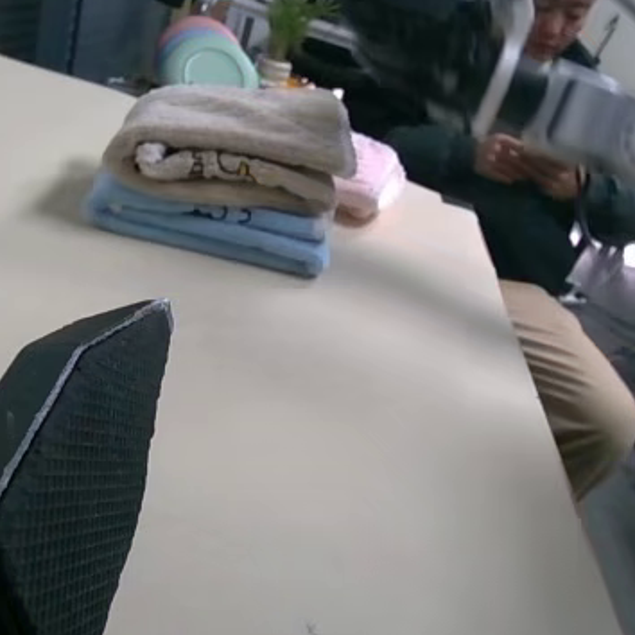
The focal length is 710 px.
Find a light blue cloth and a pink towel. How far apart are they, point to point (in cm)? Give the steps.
Light blue cloth: pixel (262, 237), depth ≈ 47.4 cm
Pink towel: pixel (374, 189), depth ≈ 62.1 cm
Offset in the image plane ≈ 9.3 cm
Depth offset = 62.1 − 47.4 = 14.7 cm
Distance = √(offset in the image plane² + depth offset²) = √(9.3² + 14.7²) = 17.4 cm
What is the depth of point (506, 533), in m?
0.295
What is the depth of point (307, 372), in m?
0.364
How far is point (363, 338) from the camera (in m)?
0.420
